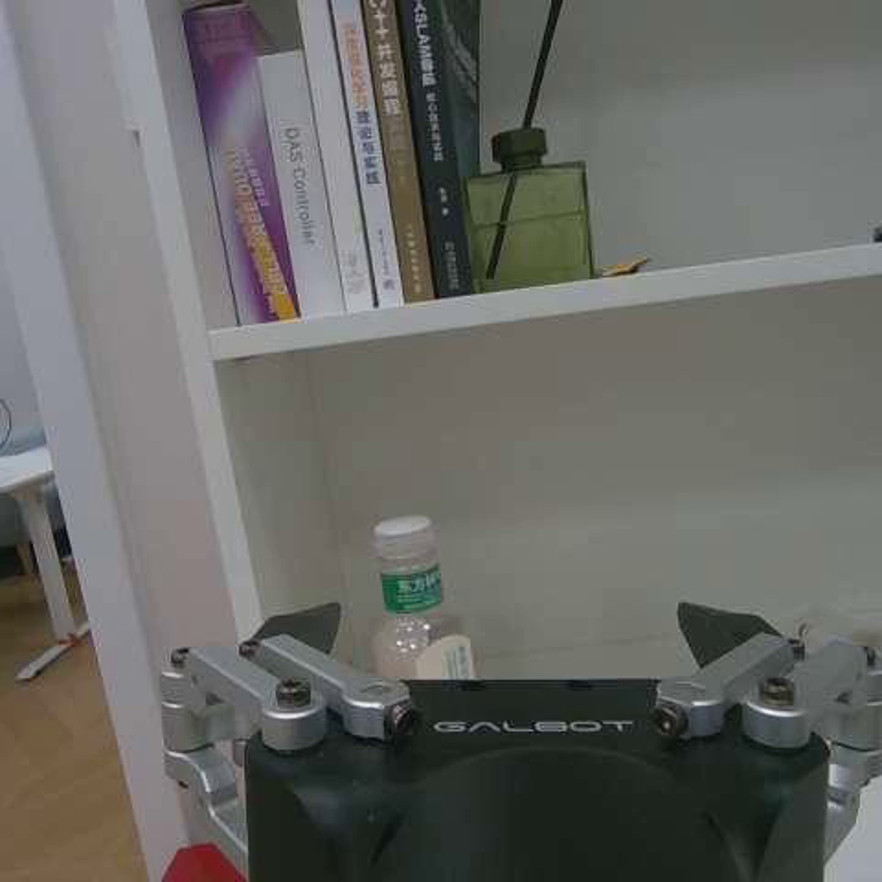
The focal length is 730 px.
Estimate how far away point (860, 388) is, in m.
0.673
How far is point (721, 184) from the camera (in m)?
0.642
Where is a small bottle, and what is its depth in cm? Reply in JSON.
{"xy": [419, 644], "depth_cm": 47.6}
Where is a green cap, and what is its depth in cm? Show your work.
Pixel: (517, 147)
Edges: (492, 152), (547, 145)
Size in the image = √((547 − 492)² + (152 − 145)²) = 55 px
Actual size ≈ 4.0 cm
Depth = focal length × actual size ÷ size in the image = 730 × 4.0 ÷ 55 = 53.1 cm
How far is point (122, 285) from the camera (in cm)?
66.7
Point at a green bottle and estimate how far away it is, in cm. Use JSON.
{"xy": [546, 243], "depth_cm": 53.0}
